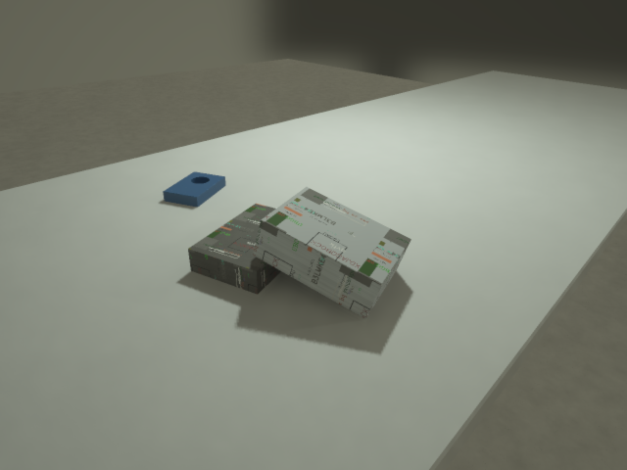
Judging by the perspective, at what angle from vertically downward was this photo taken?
Approximately 60°
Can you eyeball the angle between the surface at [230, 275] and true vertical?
Approximately 0°
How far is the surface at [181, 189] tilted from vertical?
Approximately 89°
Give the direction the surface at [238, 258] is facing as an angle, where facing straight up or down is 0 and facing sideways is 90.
Approximately 1°
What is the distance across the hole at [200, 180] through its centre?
Approximately 2.5 centimeters
